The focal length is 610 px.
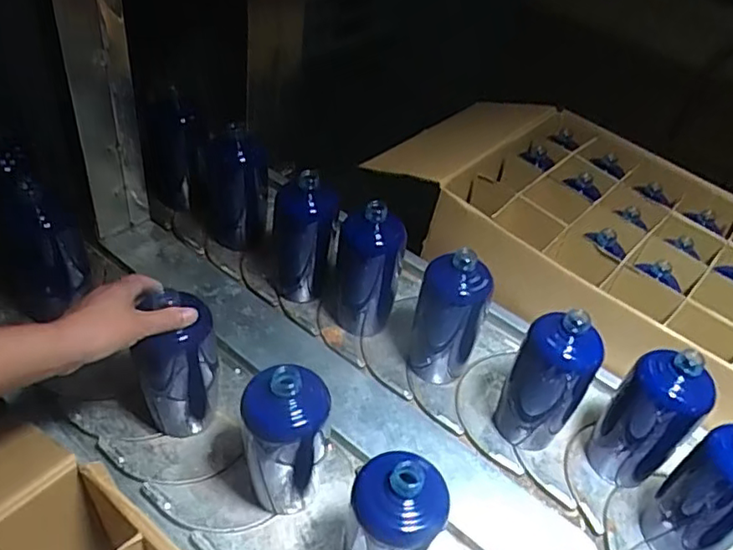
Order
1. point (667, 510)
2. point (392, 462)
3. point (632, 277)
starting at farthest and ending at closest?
1. point (632, 277)
2. point (667, 510)
3. point (392, 462)

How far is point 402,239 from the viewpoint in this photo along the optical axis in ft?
2.465

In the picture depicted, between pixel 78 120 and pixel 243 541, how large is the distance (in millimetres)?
530

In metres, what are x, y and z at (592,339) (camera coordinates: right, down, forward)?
(0.233, 0.067, 0.634)

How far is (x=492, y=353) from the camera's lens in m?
0.827

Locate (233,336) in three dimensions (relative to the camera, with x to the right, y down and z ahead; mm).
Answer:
(-166, 76, 766)

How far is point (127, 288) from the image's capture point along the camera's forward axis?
0.568 metres

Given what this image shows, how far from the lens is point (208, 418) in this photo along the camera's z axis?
2.299 feet

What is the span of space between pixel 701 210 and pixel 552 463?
1.649 ft

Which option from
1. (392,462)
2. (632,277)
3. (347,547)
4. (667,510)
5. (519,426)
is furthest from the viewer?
(632,277)

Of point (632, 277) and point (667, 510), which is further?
point (632, 277)

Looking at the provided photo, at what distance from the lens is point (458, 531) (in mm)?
648

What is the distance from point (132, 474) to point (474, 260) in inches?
16.94

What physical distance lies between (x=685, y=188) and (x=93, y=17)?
87.2 cm

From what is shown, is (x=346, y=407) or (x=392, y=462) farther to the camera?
(x=346, y=407)

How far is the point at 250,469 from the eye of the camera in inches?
25.52

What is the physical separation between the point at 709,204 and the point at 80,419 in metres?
0.933

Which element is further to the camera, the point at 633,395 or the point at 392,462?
the point at 633,395

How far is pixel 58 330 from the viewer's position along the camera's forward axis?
48.6 cm

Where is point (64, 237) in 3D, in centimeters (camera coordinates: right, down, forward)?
(-36.8, -4.6, 74.5)

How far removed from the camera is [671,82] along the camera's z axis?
1.590 m

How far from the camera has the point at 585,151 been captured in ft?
3.344

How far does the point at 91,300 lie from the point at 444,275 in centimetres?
38.1
